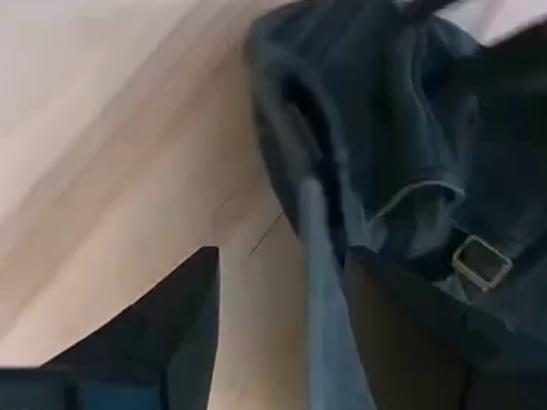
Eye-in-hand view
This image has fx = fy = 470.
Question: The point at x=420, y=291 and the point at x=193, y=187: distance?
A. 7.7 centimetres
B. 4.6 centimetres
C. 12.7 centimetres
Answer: C

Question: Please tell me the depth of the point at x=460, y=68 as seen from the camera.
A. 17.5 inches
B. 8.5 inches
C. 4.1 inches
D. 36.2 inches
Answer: B

